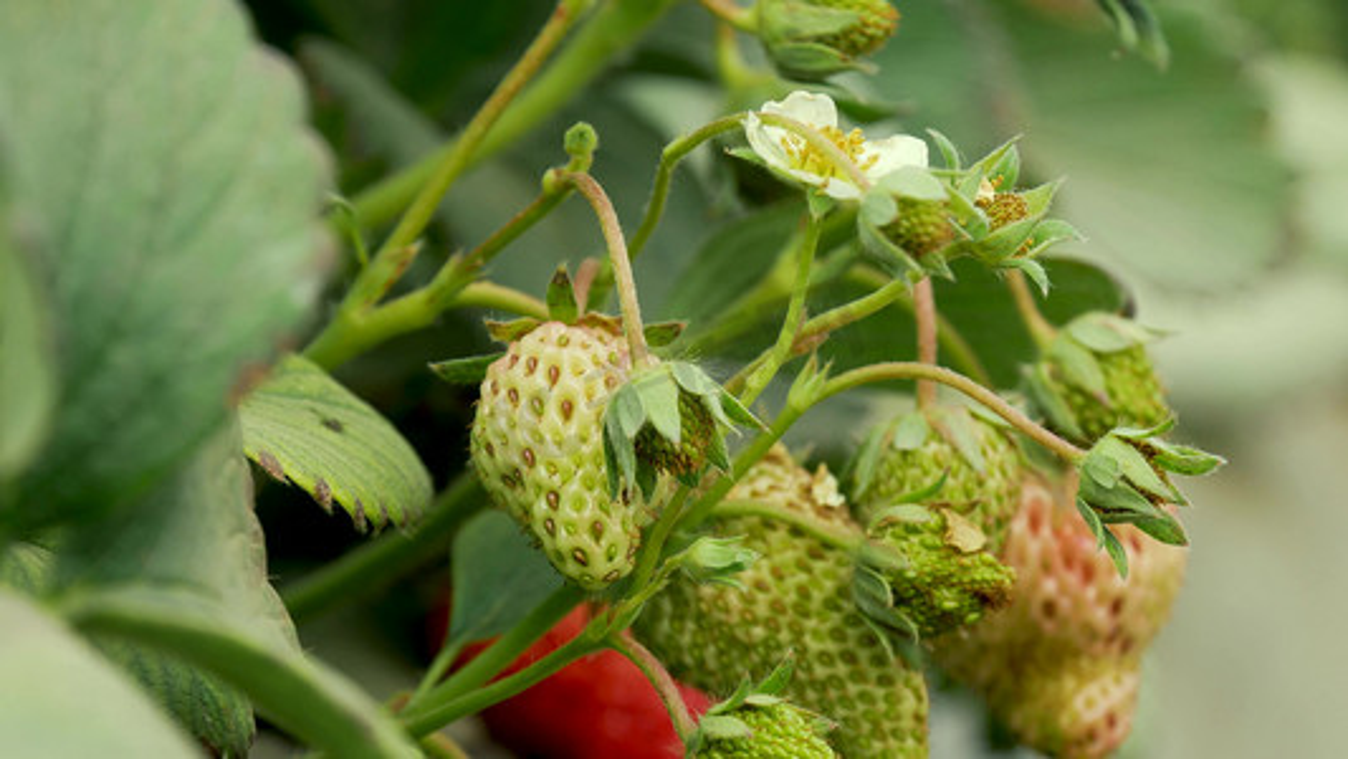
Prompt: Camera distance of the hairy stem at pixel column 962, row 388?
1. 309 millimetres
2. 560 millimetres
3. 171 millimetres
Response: 1

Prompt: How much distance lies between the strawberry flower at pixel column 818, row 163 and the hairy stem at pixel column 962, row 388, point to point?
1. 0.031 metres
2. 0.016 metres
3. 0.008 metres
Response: 1

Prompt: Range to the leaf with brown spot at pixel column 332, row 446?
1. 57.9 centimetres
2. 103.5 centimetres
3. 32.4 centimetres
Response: 3

